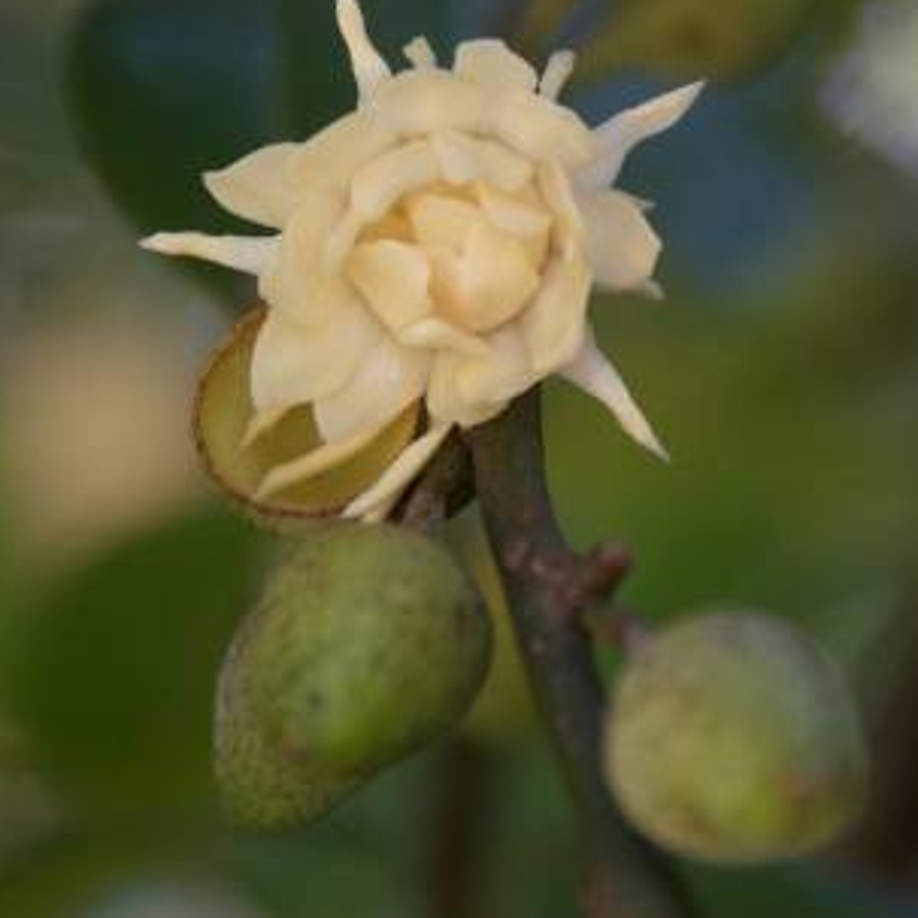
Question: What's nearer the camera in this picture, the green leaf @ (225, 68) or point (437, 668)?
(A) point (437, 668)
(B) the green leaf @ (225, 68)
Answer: A

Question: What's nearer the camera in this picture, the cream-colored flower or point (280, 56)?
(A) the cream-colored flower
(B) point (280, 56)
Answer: A

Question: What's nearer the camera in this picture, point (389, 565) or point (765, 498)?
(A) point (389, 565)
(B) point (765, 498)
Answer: A

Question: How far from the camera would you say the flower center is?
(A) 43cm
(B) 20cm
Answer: B

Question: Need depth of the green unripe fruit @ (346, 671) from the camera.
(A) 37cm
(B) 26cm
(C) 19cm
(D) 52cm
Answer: C

